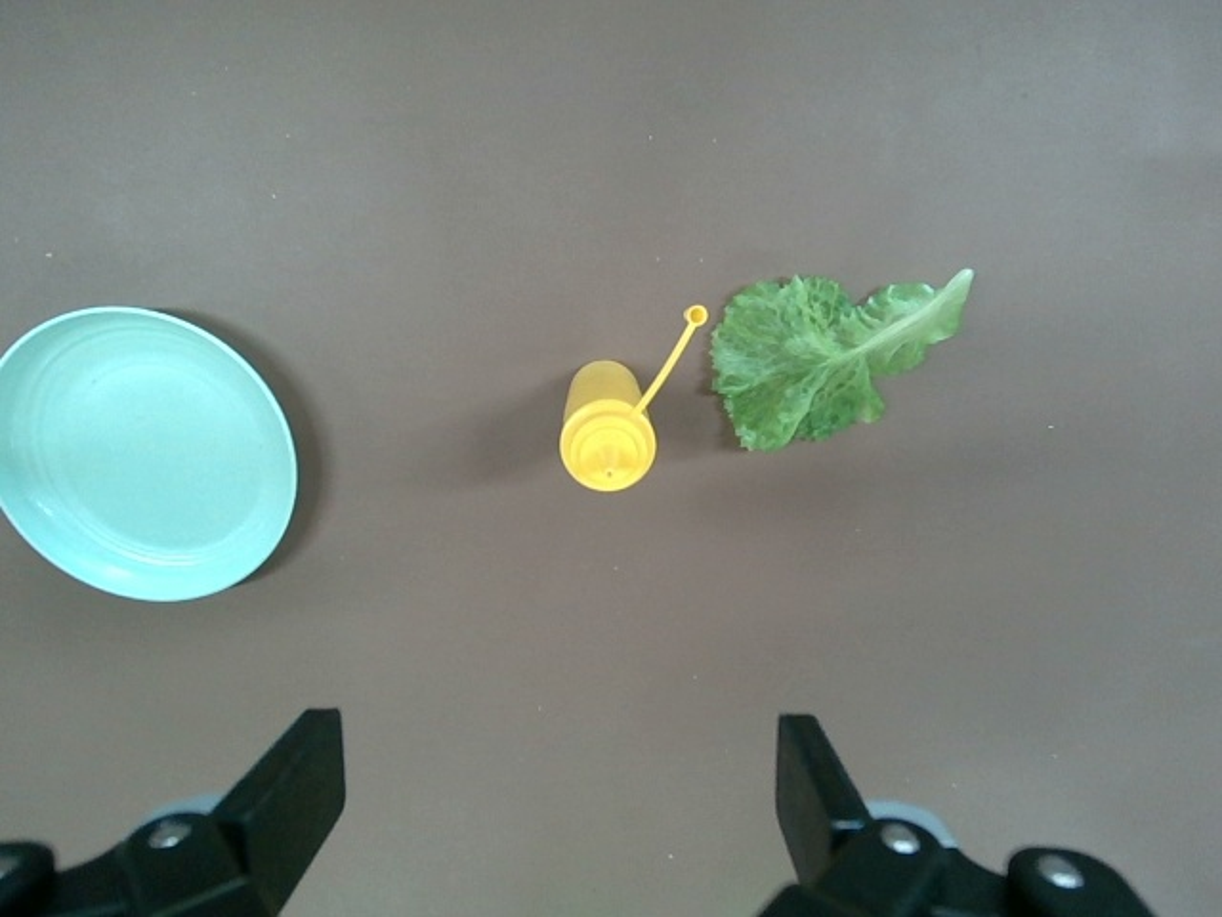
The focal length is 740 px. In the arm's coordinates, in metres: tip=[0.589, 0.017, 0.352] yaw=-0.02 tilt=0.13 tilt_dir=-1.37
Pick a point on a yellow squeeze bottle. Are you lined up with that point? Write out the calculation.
Yellow squeeze bottle: pixel (608, 444)
Where the gripper would land: (577, 481)
Error right in the image ≈ 0.016 m
Error up in the image ≈ 0.018 m
Image right, in the arm's axes = (cos(yaw), sin(yaw)) = (cos(-0.02), sin(-0.02)) = (1.000, -0.020)
Image up, in the arm's axes = (-sin(yaw), cos(yaw)) = (0.020, 1.000)
Move = error right · image right + error up · image up = 0.016 · (1.000, -0.020) + 0.018 · (0.020, 1.000) = (0.016, 0.018) m
Target = tip + move = (0.589, 0.017) + (0.016, 0.018) = (0.605, 0.035) m
Length of the move = √(0.016² + 0.018²) = 0.024 m
Lined up (within 0.02 m)? 0.024 ≥ 0.02, so no
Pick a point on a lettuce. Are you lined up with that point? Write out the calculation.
Lettuce: pixel (799, 354)
Where the gripper would land: (577, 481)
Error right in the image ≈ 0.143 m
Error up in the image ≈ 0.047 m
Image right, in the arm's axes = (cos(yaw), sin(yaw)) = (cos(-0.02), sin(-0.02)) = (1.000, -0.020)
Image up, in the arm's axes = (-sin(yaw), cos(yaw)) = (0.020, 1.000)
Move = error right · image right + error up · image up = 0.143 · (1.000, -0.020) + 0.047 · (0.020, 1.000) = (0.144, 0.044) m
Target = tip + move = (0.589, 0.017) + (0.144, 0.044) = (0.733, 0.061) m
Length of the move = √(0.144² + 0.044²) = 0.151 m
Lined up (within 0.02 m)? 0.151 ≥ 0.02, so no
